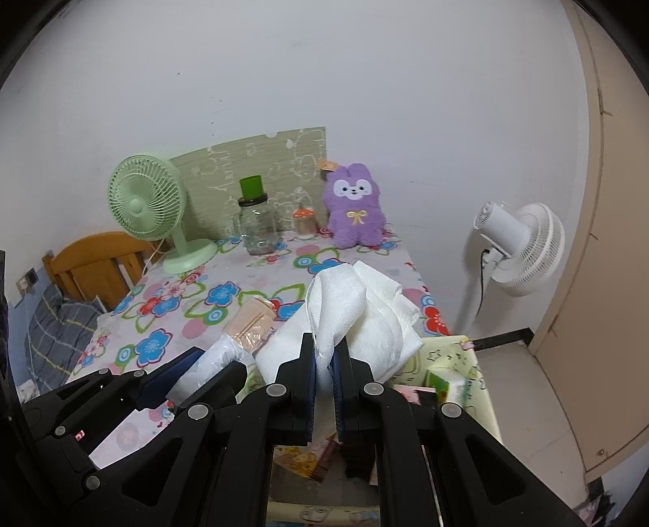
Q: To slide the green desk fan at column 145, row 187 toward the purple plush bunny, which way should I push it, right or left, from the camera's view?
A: Right
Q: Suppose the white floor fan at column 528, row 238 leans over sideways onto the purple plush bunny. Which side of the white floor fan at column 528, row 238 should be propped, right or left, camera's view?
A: Left
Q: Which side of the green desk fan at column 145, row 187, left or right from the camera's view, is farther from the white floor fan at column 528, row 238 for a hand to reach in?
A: Left
